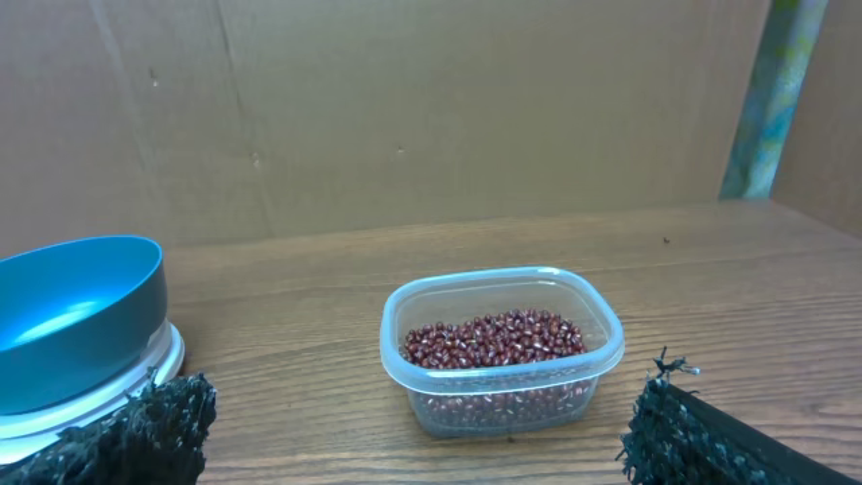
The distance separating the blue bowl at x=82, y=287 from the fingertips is 42.9 cm.
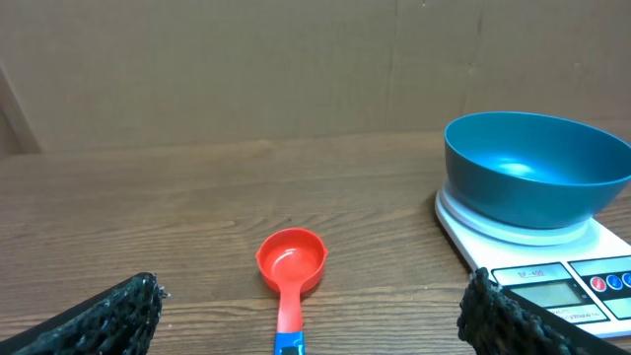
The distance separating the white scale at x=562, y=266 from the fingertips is 29.3 cm.
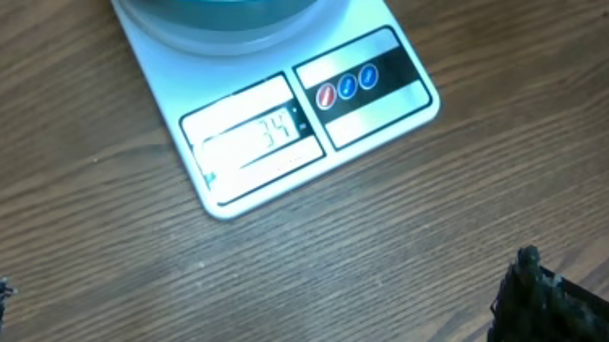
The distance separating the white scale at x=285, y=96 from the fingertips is 21.3 cm.
